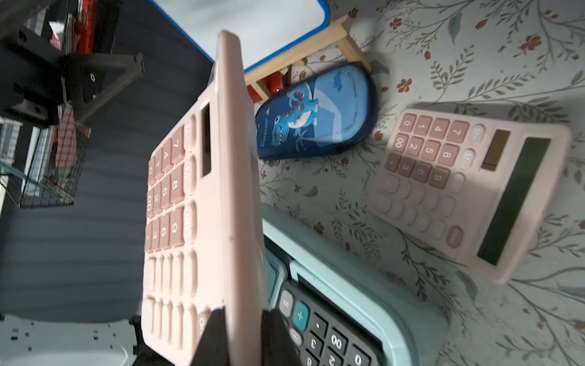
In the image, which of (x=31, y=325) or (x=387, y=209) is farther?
(x=31, y=325)

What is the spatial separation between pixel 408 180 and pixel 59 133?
1.759 ft

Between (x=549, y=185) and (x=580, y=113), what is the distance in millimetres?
78

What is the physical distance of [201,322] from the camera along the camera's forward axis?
0.12m

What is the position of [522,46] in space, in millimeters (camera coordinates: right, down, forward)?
(208, -119, 291)

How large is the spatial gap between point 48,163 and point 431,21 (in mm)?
600

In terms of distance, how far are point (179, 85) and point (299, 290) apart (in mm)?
579

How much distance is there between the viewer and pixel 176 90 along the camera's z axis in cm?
66.5

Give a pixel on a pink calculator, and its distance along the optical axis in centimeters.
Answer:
(202, 220), 13.7 centimeters

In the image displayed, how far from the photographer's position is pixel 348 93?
1.199 ft

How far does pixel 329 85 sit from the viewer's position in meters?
0.39

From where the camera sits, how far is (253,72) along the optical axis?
1.370 feet

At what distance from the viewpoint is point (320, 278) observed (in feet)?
0.74

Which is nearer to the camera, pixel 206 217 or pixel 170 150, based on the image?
pixel 206 217

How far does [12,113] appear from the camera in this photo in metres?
0.18

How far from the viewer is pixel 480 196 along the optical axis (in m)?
0.28

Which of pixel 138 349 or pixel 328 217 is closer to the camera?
pixel 328 217

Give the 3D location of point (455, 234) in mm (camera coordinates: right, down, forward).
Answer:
(143, 42, 287)

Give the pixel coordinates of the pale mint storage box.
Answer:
(405, 308)
